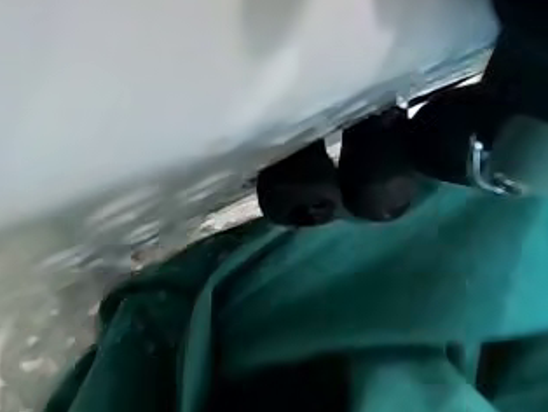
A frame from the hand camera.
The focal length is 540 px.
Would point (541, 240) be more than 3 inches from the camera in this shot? Yep
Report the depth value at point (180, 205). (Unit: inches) ~3.9 inches
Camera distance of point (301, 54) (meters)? ~0.063 meters
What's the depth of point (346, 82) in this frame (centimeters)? ~7.2 centimeters
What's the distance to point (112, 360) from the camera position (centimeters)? ~14.4 centimeters
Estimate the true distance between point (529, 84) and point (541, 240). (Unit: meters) ~0.049 meters
